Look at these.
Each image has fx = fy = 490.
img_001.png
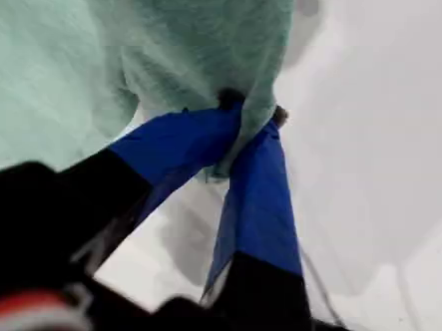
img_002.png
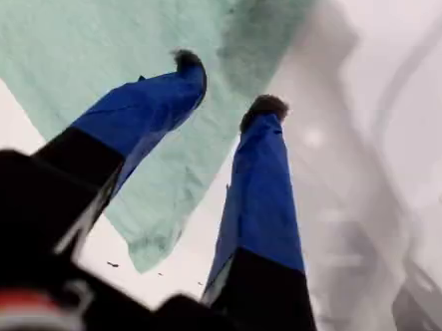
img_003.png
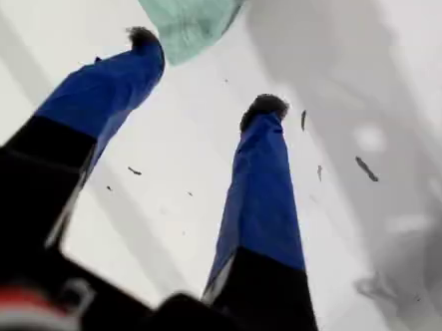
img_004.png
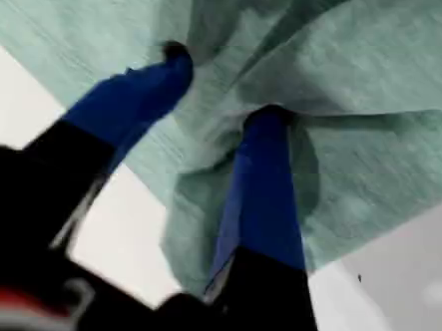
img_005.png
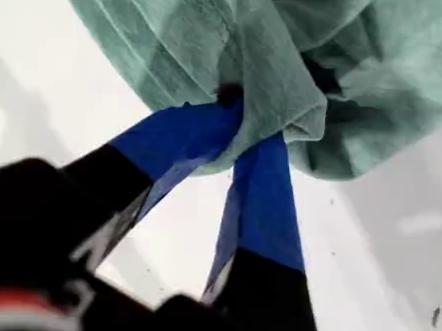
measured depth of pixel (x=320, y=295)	257 mm
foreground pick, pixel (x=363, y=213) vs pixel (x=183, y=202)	Pixel (x=363, y=213)
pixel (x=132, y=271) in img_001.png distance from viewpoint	365 mm
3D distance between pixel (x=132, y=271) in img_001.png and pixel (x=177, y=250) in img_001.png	50 mm
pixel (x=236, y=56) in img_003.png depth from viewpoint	259 mm
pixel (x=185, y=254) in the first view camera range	337 mm
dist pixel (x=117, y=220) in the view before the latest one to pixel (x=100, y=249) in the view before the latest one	29 mm
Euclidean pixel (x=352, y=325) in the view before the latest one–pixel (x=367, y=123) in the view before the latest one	90 mm
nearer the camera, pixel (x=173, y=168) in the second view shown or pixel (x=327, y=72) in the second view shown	Pixel (x=327, y=72) in the second view shown
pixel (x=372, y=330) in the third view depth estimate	289 mm
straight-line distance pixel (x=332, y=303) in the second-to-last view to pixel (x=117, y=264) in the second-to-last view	117 mm
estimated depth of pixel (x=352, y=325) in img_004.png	184 mm
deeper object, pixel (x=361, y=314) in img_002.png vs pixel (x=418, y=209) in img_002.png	Pixel (x=361, y=314) in img_002.png
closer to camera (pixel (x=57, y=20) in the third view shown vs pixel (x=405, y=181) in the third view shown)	Pixel (x=405, y=181) in the third view shown
